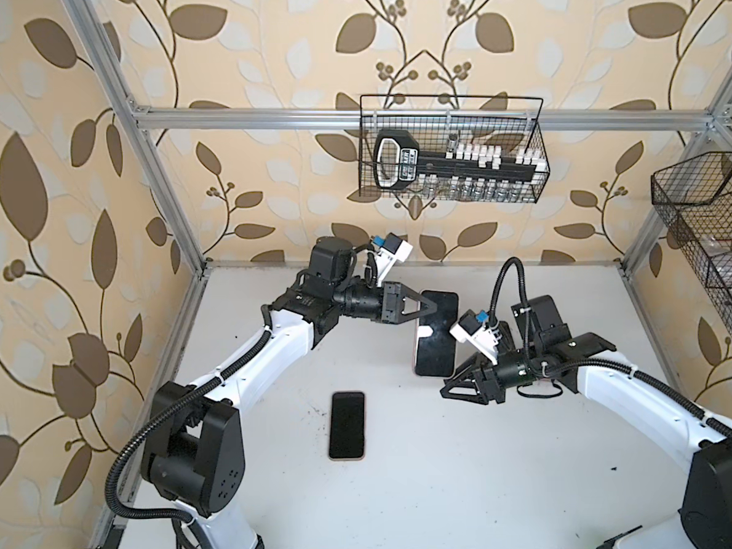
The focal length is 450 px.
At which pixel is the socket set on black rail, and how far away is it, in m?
(455, 173), 0.878 m
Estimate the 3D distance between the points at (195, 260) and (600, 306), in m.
1.07
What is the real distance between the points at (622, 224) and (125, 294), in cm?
118.2
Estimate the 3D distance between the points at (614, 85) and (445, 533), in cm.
91.3
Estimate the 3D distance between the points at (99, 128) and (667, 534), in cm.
112.7
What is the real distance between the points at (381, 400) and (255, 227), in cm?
55.5
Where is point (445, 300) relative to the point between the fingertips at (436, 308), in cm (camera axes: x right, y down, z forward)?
1.6, -1.3, 0.6
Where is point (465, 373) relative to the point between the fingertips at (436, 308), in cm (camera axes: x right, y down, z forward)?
4.4, 10.5, -3.0
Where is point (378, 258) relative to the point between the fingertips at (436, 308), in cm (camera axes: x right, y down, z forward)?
-9.6, -8.2, -1.4
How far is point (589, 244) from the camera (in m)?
1.21
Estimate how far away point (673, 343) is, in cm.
108.8
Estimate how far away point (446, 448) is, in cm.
90.9
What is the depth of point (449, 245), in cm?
122.0
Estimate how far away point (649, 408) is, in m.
0.51
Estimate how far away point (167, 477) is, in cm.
48.3
